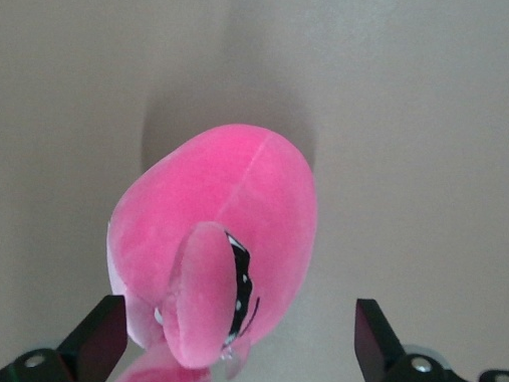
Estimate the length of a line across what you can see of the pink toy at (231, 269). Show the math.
Actual size: about 12.2 cm
Endpoints: (108, 266), (305, 272)
Size in the image = sqrt((305 - 108)^2 + (272 - 266)^2) = 197 px
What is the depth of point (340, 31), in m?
0.296
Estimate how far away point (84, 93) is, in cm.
32.3
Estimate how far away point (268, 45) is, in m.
0.302
